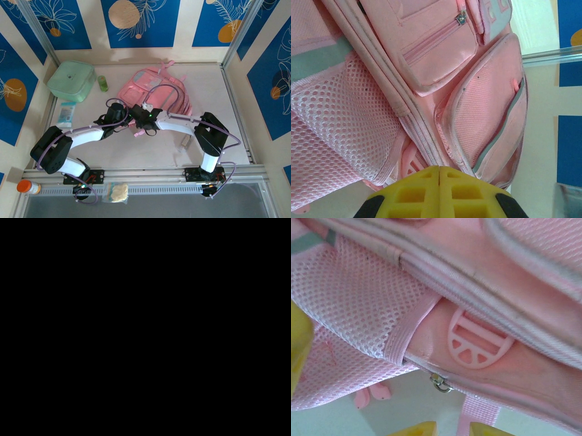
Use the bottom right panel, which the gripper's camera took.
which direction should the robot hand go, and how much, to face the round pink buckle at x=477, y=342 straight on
You'd go 0.5 inches to the right and 1.2 inches up.

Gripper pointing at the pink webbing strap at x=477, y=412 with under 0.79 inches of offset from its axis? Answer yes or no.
No.

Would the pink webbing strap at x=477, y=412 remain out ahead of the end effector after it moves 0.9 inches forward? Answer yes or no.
Yes.

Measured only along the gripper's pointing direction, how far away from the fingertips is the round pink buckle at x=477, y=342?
Looks like 1.1 inches.

